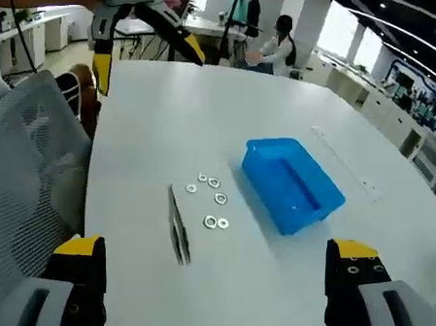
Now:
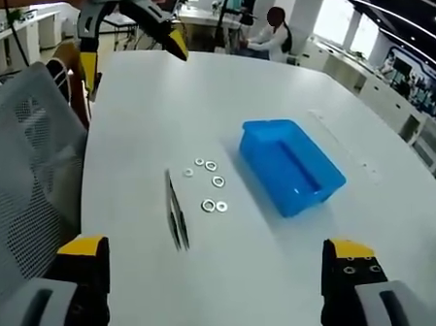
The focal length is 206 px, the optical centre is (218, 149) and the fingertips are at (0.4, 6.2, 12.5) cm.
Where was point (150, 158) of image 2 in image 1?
[154, 173]
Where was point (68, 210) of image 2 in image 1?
[70, 216]
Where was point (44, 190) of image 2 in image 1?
[50, 196]
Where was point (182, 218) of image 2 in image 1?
[184, 234]
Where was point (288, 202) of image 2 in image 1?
[288, 220]
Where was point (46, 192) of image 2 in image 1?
[51, 198]
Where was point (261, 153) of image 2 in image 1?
[263, 171]
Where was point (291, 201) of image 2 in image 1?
[291, 219]
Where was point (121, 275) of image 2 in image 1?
[122, 285]
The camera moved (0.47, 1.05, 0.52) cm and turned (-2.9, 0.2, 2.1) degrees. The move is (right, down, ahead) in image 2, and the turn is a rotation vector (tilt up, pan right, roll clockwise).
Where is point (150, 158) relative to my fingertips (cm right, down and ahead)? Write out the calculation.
Match in image 1: (154, 173)
Lens distortion: small
With the camera's turn undone = (154, 173) rotated by (2.9, -0.2, -2.1) degrees = (154, 165)
Parallax in y = 165 - 158 = 7 px, too small to triangulate
Depth by eye ≈ 31.1 cm
Right of the camera ≈ -10.5 cm
Down from the camera ≈ 1.5 cm
Offset = (right, down, depth) - fingertips = (-10.5, 1.5, 31.1) - (0.4, 6.2, 12.5) = (-10.9, -4.7, 18.6) cm
Between the fingers? no
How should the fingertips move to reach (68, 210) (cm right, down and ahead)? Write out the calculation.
Match in image 1: (70, 216)
Lens distortion: too large to triangulate
Depth by eye ≈ 22.5 cm
Right of the camera ≈ -21.2 cm
Down from the camera ≈ 8.6 cm
Offset = (right, down, depth) - fingertips = (-21.2, 8.6, 22.5) - (0.4, 6.2, 12.5) = (-21.6, 2.4, 10.0) cm
Between the fingers? no
